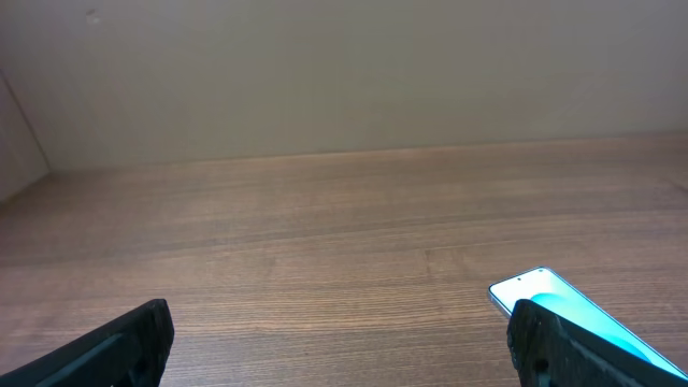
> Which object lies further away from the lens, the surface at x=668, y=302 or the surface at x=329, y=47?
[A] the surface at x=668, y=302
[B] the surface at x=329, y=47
B
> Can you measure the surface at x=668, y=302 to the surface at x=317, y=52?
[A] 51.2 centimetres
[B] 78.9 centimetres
A
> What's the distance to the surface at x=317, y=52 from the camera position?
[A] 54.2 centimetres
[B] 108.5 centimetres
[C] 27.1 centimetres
A
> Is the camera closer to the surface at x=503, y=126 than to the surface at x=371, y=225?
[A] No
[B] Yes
A
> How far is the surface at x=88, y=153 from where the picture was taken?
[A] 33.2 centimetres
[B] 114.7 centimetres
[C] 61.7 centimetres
C
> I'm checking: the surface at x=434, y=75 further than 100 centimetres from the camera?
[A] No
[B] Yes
A
